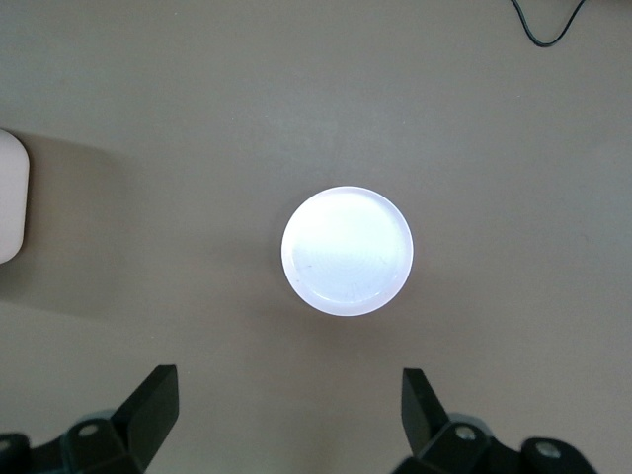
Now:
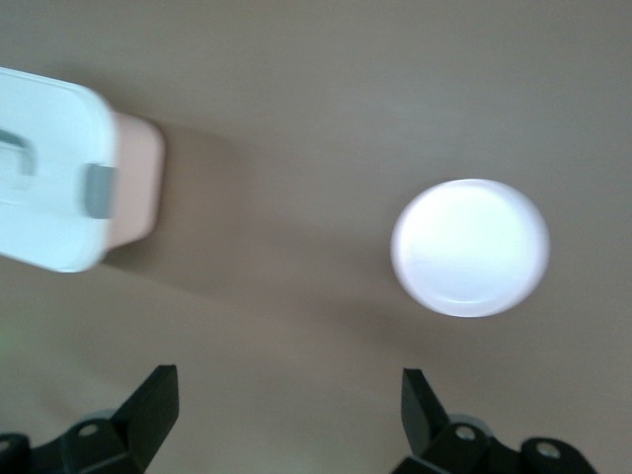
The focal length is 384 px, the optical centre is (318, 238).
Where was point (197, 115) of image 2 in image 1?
[70, 126]
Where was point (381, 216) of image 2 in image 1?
[268, 225]
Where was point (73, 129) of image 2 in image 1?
out of view
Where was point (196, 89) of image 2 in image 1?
[66, 99]
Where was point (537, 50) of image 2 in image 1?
[397, 70]
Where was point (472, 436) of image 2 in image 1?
on the gripper
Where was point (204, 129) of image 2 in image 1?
[79, 142]
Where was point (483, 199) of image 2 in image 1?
[359, 205]
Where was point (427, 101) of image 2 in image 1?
[303, 114]
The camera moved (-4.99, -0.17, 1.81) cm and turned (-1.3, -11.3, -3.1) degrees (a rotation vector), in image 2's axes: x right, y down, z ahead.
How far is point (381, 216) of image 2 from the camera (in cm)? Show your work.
Match in image 1: (268, 225)
Lens distortion: small
With the camera's turn undone = (268, 225) rotated by (1.3, 11.3, 3.1) degrees = (345, 216)
Disparity in x = 345 - 381 = -36 px
Pixels from centre = 345 - 318 = 27 px
Depth = (focal length * move right - pixels from centre * move ahead) / disparity = (384 * (-4.99) - 27 * 1.81) / (-36) = (-1916.16 - 48.87) / (-36) = -1965.03 / (-36) = 54.6 cm
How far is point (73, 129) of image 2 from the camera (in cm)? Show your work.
Match in image 1: out of view, so can't triangulate
Estimated depth ~ 45.3 cm
